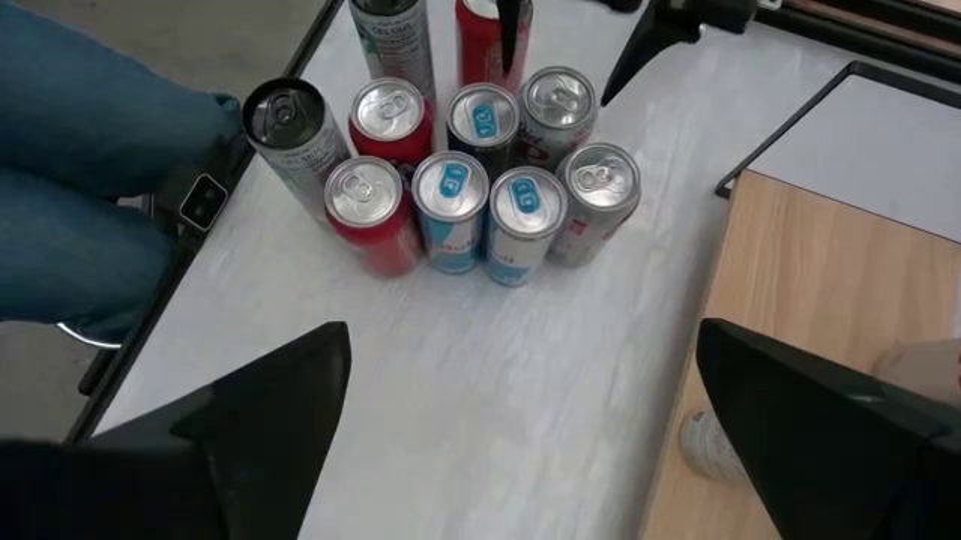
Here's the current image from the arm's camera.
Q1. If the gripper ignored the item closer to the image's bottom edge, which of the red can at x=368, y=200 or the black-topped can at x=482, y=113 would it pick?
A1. the black-topped can

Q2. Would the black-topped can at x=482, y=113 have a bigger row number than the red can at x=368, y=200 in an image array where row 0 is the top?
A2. no

